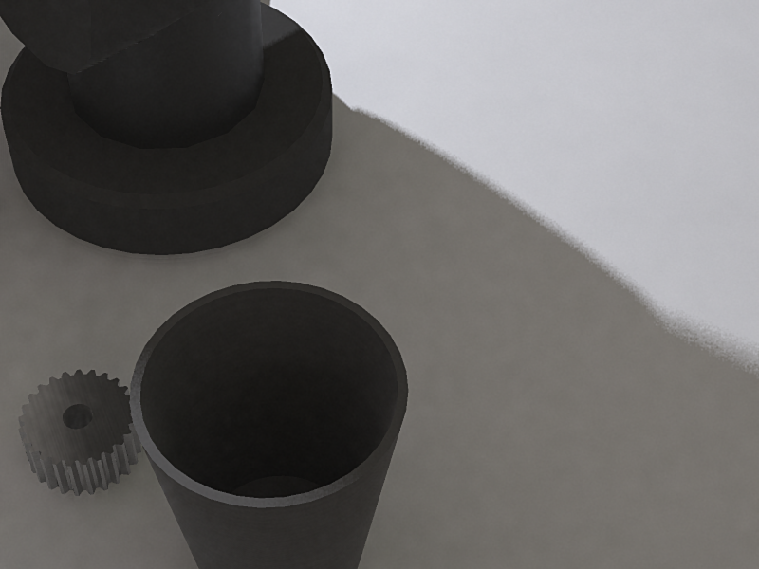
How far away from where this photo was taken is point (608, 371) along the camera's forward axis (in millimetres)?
520

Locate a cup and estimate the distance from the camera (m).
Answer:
(270, 424), 0.463 m

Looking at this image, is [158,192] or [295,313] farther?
[158,192]

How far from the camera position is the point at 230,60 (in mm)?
524

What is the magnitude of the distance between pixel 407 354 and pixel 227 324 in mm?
113

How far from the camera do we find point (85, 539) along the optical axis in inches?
18.42

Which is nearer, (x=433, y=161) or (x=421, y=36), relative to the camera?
(x=433, y=161)

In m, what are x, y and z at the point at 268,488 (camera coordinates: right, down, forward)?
(-0.039, 0.072, 0.478)

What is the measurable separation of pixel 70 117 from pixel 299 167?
0.312 feet

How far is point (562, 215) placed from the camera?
571 millimetres

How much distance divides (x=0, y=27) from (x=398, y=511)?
317 millimetres

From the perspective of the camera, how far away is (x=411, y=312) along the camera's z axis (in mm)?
536

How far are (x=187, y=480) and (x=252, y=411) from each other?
0.270 feet

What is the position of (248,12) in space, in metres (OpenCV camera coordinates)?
(-0.050, -0.104, 0.519)

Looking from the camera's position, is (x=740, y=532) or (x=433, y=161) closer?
(x=740, y=532)

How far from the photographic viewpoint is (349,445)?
0.453 m

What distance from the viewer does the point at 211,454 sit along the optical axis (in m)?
0.456

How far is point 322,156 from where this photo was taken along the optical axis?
22.37 inches
